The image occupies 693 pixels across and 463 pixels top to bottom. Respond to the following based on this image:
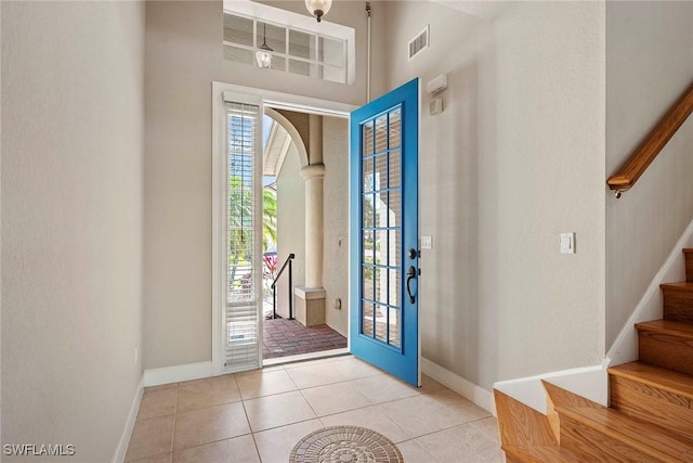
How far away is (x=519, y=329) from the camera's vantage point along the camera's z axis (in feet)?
7.52

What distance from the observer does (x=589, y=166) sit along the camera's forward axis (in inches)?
73.8

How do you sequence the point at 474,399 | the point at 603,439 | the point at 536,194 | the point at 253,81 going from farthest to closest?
the point at 253,81 > the point at 474,399 > the point at 536,194 > the point at 603,439

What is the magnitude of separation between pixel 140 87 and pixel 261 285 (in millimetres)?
1831

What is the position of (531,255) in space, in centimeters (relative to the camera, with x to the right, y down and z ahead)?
(113, 15, 220)

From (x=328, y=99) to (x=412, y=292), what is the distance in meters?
2.06

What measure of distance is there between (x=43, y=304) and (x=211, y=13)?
2966 millimetres

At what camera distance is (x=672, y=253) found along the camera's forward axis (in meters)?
2.10

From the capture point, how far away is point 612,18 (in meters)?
1.82

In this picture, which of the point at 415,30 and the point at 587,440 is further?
the point at 415,30

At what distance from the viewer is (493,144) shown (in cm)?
247

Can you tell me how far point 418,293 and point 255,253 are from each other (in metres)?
1.48

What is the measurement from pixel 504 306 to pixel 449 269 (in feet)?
1.87

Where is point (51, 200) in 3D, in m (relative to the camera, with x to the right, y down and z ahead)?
(-0.88, -0.09, 1.07)

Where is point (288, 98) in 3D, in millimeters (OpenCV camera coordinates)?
(-546, -1256, 3396)

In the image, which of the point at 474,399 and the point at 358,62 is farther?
the point at 358,62

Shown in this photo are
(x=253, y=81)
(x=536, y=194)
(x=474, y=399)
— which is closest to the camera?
(x=536, y=194)

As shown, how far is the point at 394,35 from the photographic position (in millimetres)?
3662

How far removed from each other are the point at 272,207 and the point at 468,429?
27.7ft

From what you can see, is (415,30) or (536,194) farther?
(415,30)

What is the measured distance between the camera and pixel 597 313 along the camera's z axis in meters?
1.84

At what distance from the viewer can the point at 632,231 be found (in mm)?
1903

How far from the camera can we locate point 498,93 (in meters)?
2.44
